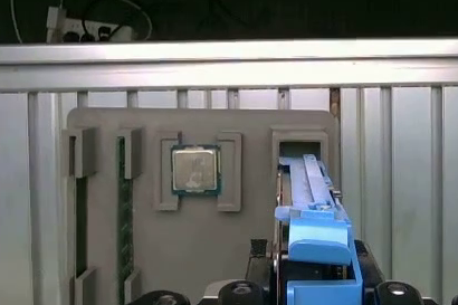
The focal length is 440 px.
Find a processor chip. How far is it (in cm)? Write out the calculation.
Location: (197, 163)
Opposite edges: (172, 169), (219, 169)
Apparent size = 219 − 172 = 47 px
Physical size ≈ 3.5 cm
Distance from the camera = focal length × physical size ÷ apparent size = 440 × 3.5 ÷ 47 = 32.8 cm
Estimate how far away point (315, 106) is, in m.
0.346
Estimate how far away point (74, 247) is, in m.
0.330
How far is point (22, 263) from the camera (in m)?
0.351
